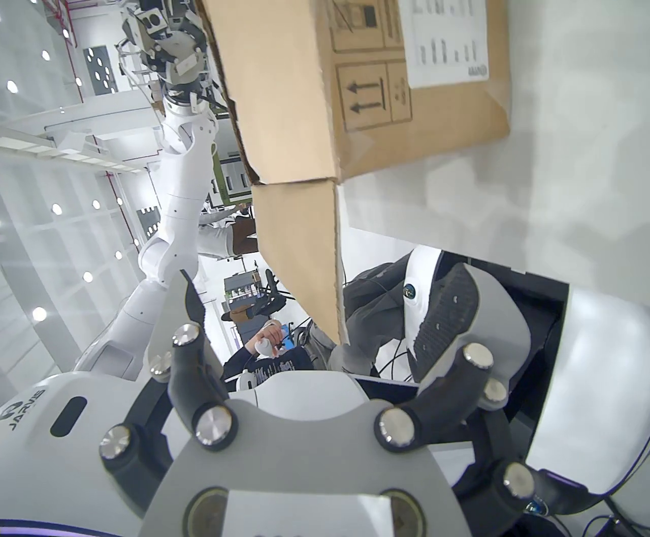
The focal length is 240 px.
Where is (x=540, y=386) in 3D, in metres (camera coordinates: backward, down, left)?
(-0.483, 0.267, -0.488)

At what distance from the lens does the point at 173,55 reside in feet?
1.108

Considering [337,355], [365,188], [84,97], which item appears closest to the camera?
[365,188]

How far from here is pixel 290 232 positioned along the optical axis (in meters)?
0.239

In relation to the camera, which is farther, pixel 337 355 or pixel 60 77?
pixel 60 77

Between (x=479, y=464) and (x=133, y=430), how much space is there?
9.7 cm

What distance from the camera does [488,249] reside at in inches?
9.41

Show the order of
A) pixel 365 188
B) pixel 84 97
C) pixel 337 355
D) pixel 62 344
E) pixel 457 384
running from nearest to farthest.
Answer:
pixel 457 384, pixel 365 188, pixel 337 355, pixel 62 344, pixel 84 97

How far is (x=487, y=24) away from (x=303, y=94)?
14.7cm

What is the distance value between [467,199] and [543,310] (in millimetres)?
468

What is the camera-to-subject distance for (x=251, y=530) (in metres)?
0.041

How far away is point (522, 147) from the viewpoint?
0.179 metres

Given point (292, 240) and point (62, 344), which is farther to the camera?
point (62, 344)

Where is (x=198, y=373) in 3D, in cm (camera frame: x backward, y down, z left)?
(-7.3, 3.4, 3.5)

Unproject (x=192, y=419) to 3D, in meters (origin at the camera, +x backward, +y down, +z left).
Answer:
(-0.062, 0.041, 0.032)

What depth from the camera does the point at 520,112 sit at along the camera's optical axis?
0.564 feet

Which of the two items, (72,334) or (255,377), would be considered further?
(72,334)

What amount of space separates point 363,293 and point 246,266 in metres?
5.838

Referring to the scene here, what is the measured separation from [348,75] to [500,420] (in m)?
0.159

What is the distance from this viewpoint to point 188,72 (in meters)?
0.365

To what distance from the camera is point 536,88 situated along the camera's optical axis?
0.156m

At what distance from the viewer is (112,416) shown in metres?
0.332

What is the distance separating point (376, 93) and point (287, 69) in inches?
2.11
